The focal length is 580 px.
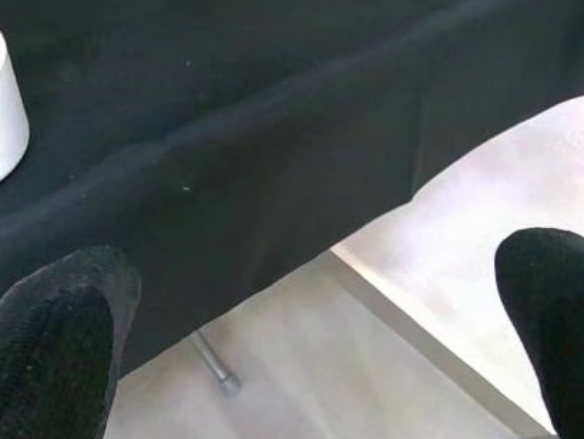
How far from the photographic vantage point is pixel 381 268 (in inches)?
40.53

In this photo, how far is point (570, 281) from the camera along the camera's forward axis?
0.083m

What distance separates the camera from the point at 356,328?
101.1 cm

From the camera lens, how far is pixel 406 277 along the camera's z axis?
38.61 inches

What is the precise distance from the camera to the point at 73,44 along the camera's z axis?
26.9cm

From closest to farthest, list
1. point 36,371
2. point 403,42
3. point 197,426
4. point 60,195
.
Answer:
1. point 36,371
2. point 60,195
3. point 403,42
4. point 197,426

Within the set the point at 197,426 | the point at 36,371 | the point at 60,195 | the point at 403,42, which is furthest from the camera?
the point at 197,426

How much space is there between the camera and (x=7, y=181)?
21.7cm

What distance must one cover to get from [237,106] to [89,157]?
0.068 m

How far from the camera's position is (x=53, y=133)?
0.234 m

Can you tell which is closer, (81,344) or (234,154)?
(81,344)

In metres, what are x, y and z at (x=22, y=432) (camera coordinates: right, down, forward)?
(-0.029, 0.023, 0.062)

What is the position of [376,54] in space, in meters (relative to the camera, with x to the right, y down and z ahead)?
(0.042, -0.083, 0.287)

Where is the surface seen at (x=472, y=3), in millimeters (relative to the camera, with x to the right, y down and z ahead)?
(102, -123, 326)

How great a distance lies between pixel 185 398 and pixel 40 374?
35.77 inches

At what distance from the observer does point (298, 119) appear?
0.267m

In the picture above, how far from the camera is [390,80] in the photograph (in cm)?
29.7

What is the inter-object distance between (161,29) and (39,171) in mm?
104

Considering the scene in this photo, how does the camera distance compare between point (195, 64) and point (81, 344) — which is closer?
point (81, 344)

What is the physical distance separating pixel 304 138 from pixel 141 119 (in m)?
0.078

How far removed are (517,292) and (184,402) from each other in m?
0.893

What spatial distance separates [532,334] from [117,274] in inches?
2.57
